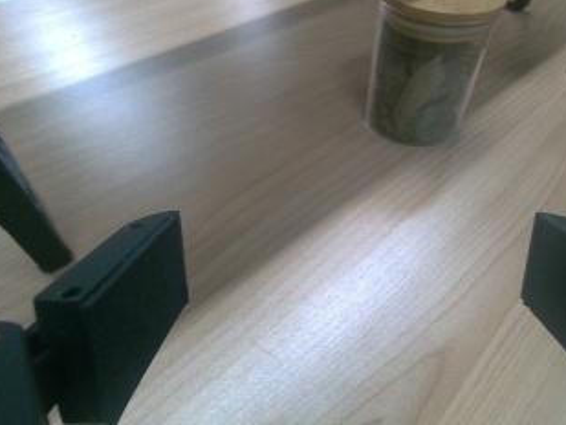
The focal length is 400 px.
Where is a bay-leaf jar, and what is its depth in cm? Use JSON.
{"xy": [427, 72], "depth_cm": 21.7}
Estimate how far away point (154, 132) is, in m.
0.257
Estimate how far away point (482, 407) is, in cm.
15.2
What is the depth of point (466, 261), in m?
0.197
